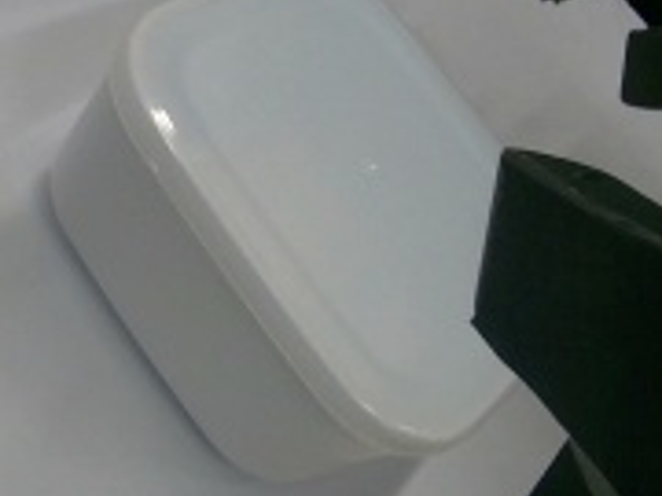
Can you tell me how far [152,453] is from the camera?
0.669 feet

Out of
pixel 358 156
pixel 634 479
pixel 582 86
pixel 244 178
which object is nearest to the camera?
pixel 634 479

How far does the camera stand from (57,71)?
0.240 meters

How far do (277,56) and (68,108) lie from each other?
75 millimetres

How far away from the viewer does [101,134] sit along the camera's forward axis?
0.182 metres

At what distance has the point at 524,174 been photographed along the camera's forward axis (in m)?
0.106

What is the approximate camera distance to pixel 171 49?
0.584 ft

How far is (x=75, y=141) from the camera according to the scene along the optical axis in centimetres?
19.6

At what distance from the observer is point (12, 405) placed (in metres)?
0.184

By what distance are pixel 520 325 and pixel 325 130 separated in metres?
0.107

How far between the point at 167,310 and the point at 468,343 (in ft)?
0.238

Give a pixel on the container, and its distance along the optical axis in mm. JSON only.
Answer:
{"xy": [303, 200], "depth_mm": 186}

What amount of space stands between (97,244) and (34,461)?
5.7cm

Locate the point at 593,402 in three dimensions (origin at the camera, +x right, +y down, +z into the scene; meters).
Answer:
(0.028, 0.017, 0.096)

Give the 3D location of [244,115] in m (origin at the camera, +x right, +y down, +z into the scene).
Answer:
(-0.020, -0.031, 0.185)

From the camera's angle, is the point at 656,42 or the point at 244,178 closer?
the point at 244,178

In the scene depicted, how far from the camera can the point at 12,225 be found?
0.674 ft

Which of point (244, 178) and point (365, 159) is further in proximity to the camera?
point (365, 159)
